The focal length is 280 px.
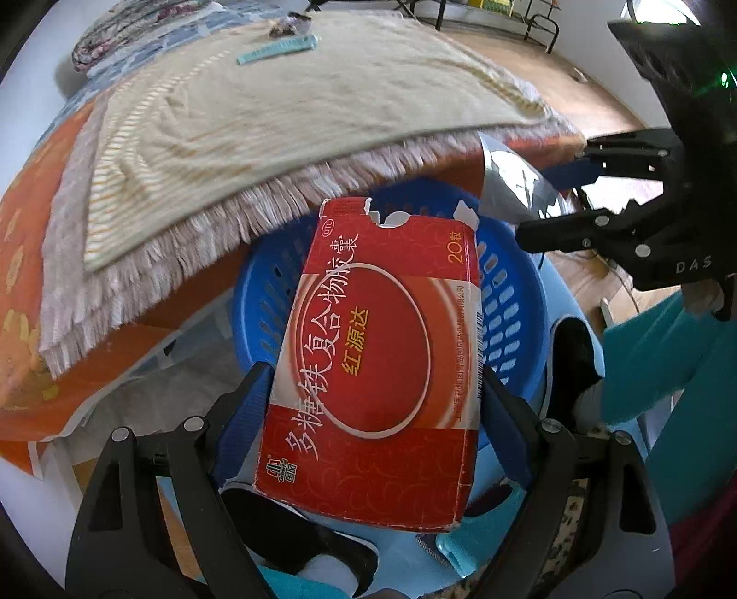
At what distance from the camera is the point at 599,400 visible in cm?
30.7

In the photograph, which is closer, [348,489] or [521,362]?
[348,489]

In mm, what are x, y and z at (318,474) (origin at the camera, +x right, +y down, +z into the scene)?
(-18, 64, 83)

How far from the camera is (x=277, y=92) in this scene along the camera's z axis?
207mm

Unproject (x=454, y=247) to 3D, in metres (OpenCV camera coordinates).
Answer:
(0.038, -0.020, 0.123)

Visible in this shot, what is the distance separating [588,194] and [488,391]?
34.85 inches

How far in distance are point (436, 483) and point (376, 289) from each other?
7.8 centimetres

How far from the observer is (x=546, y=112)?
0.824 ft

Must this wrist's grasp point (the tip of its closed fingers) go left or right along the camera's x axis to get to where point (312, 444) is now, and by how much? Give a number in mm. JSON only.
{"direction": "left", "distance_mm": 20}

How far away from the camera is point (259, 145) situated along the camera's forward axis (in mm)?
177

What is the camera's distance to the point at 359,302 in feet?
0.376

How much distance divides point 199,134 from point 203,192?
76 mm

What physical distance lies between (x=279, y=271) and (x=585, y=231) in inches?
9.40

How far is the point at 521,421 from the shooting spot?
72 mm

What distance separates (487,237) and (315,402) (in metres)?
0.226

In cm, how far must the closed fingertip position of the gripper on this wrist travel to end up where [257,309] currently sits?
12.6

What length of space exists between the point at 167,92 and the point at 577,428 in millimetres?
764

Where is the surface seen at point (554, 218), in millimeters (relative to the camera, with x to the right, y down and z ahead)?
(90, -35, 113)

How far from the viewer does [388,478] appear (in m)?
0.080

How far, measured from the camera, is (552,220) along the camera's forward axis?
11.4cm

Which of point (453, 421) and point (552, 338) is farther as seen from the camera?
point (552, 338)

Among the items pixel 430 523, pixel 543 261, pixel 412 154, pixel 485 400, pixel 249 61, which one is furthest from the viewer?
pixel 543 261

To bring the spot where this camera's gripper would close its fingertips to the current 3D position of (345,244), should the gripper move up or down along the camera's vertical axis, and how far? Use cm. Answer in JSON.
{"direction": "up", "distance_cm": 5.6}

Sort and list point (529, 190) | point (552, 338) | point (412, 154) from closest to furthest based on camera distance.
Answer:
point (529, 190)
point (412, 154)
point (552, 338)

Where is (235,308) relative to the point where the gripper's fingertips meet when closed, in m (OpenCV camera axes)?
(-0.098, -0.022, 0.061)

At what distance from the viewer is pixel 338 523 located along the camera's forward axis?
326mm

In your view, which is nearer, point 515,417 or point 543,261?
point 515,417
